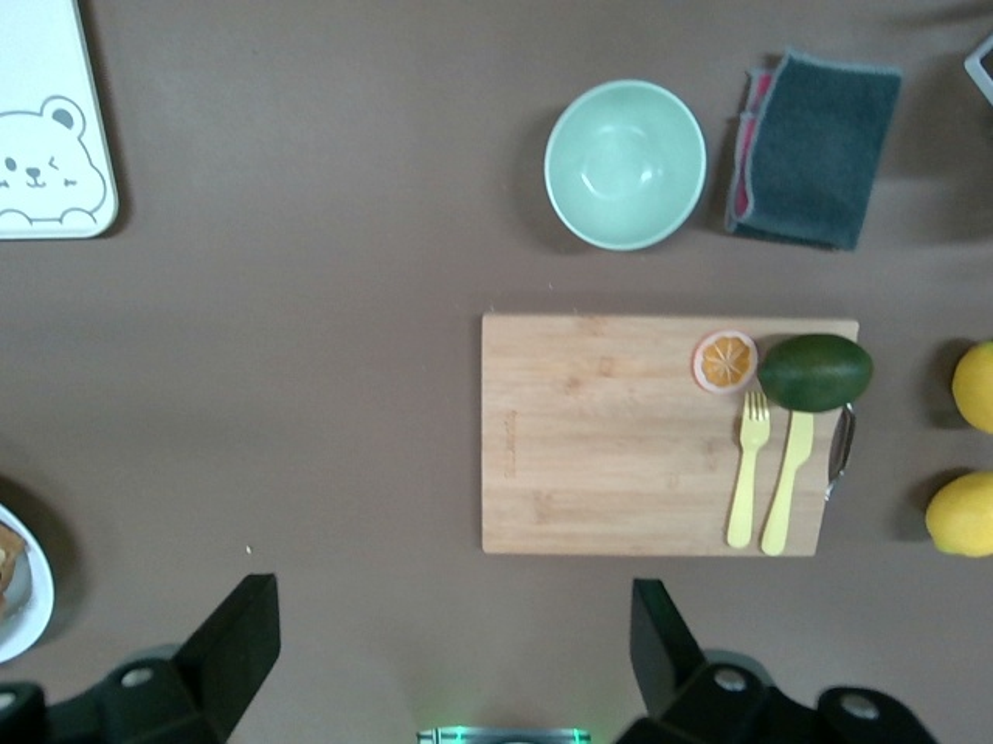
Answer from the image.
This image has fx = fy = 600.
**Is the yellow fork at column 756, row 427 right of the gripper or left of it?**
right

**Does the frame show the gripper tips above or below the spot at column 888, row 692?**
above

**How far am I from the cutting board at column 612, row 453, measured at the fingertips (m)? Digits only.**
0.412

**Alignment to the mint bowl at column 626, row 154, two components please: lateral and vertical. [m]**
0.115 right, 0.199 up

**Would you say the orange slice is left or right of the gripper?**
right

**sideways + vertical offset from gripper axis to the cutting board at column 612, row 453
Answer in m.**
0.118 right, 0.059 down

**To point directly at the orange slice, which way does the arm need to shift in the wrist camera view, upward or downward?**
up

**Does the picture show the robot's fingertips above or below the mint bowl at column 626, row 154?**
below

